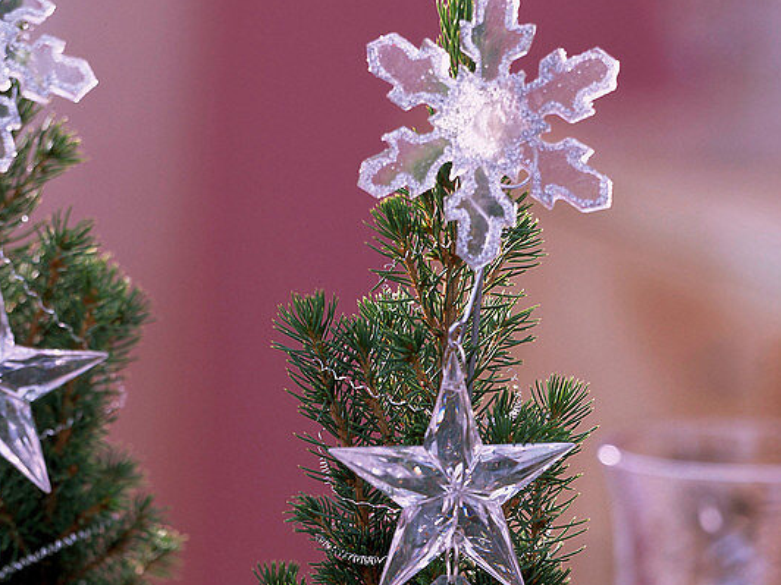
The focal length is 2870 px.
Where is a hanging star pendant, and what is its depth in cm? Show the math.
Position in the image: (452, 488)
Edge pixels: (444, 553), (452, 346)
Span in pixels = √((452 - 444)² + (553 - 346)²) = 207 px
True span ≈ 5.2 cm
Depth = focal length × true span / span in pixels = 2870 × 5.2 / 207 = 72.1 cm
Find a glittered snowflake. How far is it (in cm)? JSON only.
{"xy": [489, 122], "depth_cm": 70.5}
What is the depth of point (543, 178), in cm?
71.2
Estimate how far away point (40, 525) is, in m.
0.846
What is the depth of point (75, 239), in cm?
83.4
